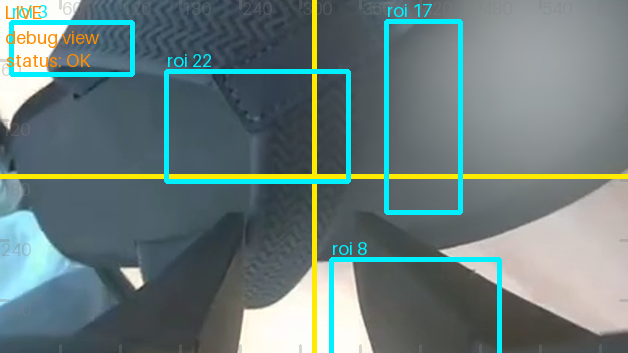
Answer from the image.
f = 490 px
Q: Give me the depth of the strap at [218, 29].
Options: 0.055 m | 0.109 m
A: 0.109 m
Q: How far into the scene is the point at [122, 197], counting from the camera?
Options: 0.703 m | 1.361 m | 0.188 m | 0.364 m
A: 0.188 m
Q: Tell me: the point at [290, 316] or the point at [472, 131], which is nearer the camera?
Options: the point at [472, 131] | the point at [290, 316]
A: the point at [472, 131]
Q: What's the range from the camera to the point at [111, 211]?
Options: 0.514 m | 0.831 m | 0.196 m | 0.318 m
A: 0.196 m
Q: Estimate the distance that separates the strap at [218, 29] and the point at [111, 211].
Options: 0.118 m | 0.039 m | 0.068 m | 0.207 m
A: 0.118 m
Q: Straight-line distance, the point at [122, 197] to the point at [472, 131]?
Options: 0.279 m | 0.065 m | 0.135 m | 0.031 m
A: 0.135 m
